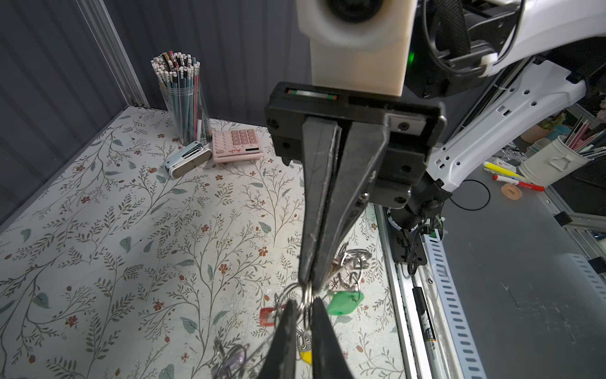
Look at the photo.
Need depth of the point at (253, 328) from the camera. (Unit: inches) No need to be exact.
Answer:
Around 13 inches
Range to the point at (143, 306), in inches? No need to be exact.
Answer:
Around 13 inches
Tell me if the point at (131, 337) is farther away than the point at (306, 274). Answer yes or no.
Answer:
Yes
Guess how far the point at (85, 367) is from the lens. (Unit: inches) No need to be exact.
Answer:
Around 11 inches
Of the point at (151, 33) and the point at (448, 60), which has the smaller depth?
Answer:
The point at (448, 60)
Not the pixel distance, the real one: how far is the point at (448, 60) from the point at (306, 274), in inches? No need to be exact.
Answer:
Around 7 inches
